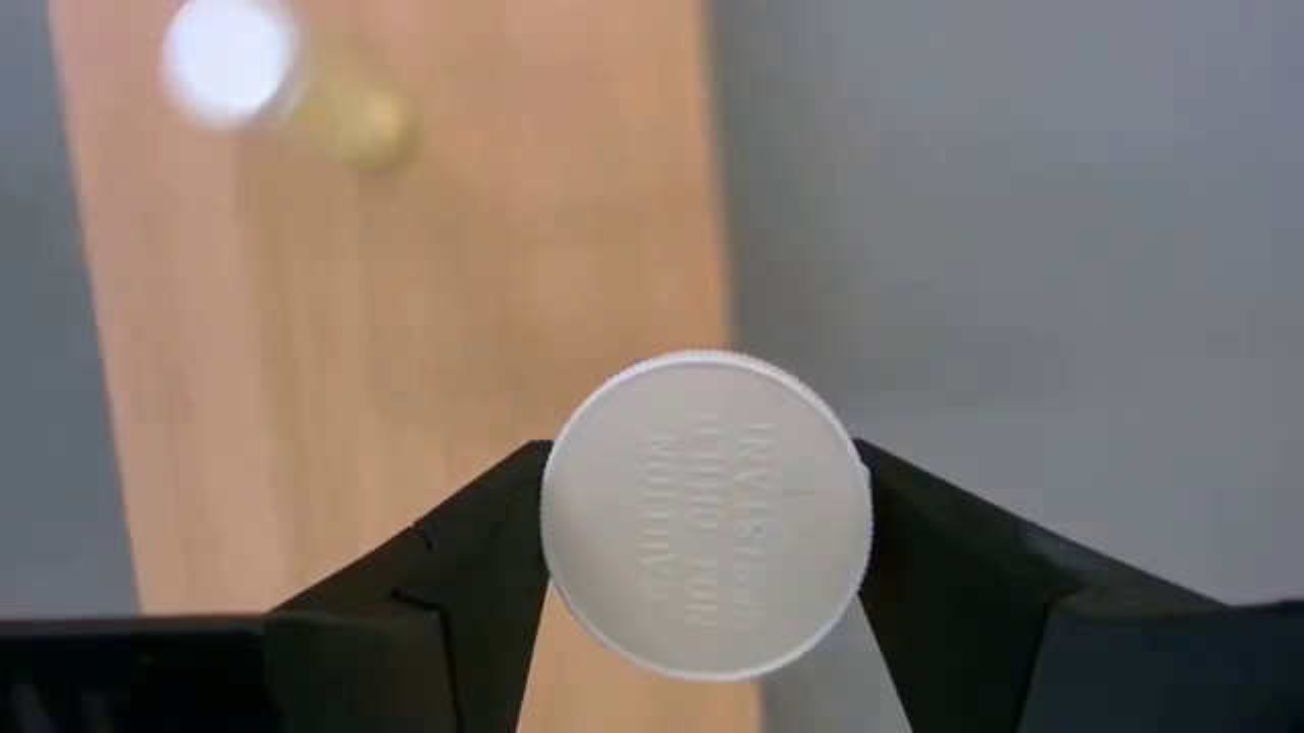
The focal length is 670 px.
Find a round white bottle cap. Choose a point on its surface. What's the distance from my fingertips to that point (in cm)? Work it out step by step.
Where the fingertips would meet: at (713, 481), depth ≈ 10.9 cm
Round white bottle cap: at (708, 510), depth ≈ 9.0 cm
Forward = object depth - fingertip depth = 9.0 - 10.9 = -1.9 cm
Right of the fingertips ≈ -0.3 cm
Down from the fingertips ≈ 0.1 cm
Straight-line distance = √(forward² + right² + down²) = √((-1.9)² + (-0.3)² + 0.1²) = 1.9 cm
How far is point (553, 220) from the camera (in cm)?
18.7
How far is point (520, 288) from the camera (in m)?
0.189
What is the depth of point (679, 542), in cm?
9.0
